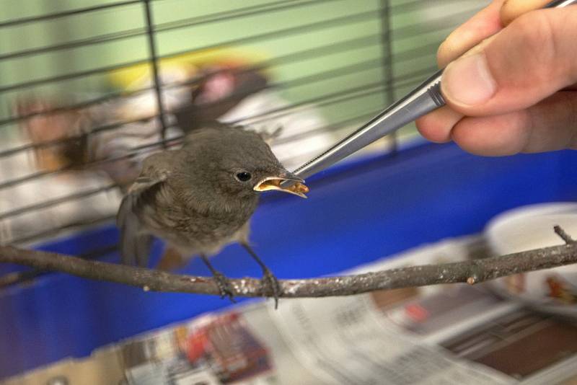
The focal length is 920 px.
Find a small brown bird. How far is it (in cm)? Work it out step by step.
Pixel: (203, 197)
Edge pixels: (121, 241), (275, 158)
Span in the image = √((275 − 121)² + (241 − 158)²) = 175 px
Physical span ≈ 4.9 cm
Distance from the camera = focal length × physical span / span in the image = 920 × 4.9 / 175 = 25.8 cm
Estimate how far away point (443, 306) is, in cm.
33.4
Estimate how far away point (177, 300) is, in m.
0.320
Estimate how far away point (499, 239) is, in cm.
34.6
